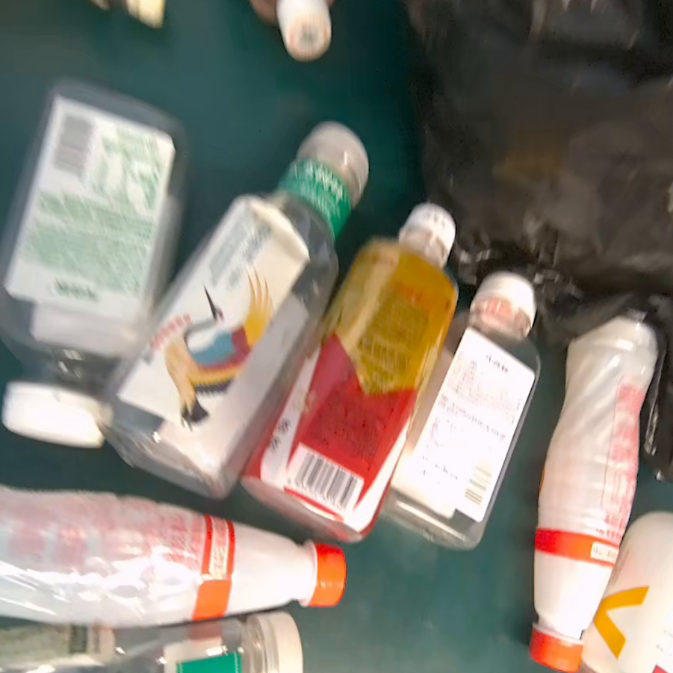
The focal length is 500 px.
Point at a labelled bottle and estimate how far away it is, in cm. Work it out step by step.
Position in the image: (199, 391)
Edge pixels: (187, 264), (312, 341)
Apparent size = √((312 - 187)² + (341 - 264)²) = 147 px
Physical size ≈ 6.7 cm
Depth = focal length · physical size / apparent size = 500 · 6.7 / 147 = 22.8 cm
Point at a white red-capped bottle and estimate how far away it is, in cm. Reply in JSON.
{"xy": [592, 460], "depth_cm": 30.1}
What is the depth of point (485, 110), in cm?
22.2
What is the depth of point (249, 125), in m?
0.31
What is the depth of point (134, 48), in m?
0.29
